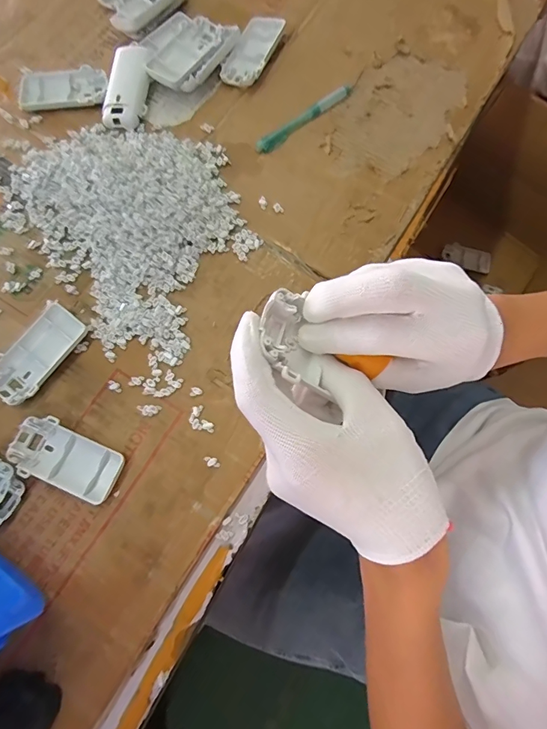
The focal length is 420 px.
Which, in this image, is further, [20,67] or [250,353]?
[20,67]

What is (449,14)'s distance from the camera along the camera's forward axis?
488 millimetres

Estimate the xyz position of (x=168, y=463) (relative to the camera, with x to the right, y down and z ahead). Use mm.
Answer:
(-92, 87, 368)

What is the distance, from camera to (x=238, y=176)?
1.439 ft

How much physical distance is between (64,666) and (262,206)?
437 mm

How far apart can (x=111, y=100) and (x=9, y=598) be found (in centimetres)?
47.3

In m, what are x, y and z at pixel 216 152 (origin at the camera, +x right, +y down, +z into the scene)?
(-0.060, -0.224, 0.443)

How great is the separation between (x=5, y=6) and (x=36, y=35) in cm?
8.1

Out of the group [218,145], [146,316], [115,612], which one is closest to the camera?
[115,612]

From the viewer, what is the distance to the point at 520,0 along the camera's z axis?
491 millimetres

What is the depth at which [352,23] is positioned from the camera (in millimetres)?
493

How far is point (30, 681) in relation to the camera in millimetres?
320

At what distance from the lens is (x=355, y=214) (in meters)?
0.429

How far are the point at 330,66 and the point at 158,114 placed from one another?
0.204m

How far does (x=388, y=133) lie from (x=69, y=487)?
47.4 cm

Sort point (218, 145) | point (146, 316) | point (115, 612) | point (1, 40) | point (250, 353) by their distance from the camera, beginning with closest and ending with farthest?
point (250, 353) < point (115, 612) < point (146, 316) < point (218, 145) < point (1, 40)

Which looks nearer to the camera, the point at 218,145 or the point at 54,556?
the point at 54,556

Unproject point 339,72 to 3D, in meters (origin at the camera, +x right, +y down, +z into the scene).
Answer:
(0.076, -0.333, 0.479)

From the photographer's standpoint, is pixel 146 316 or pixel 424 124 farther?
pixel 424 124

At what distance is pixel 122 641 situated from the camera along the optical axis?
0.331 meters

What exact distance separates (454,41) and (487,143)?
10.38 inches

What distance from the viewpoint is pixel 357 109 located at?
0.463 metres

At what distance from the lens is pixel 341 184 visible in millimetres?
437
